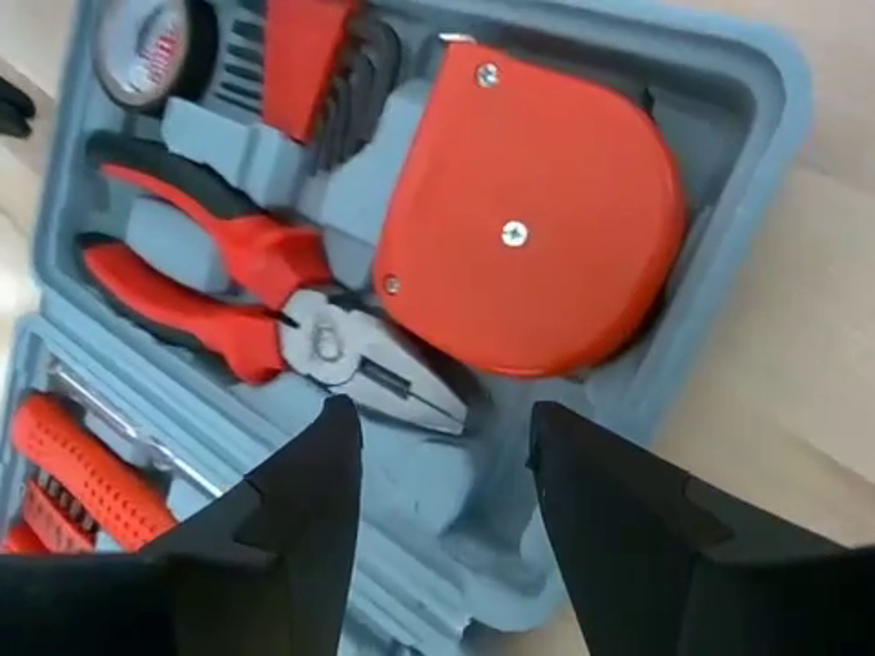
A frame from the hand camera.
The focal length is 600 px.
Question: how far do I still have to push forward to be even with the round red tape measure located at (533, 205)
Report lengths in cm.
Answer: 1.5 cm.

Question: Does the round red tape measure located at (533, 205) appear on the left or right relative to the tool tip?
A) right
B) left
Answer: A) right

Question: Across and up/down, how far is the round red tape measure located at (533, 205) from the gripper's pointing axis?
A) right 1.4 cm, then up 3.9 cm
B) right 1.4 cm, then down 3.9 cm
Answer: A) right 1.4 cm, then up 3.9 cm

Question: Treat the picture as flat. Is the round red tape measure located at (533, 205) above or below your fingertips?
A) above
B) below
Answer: A) above

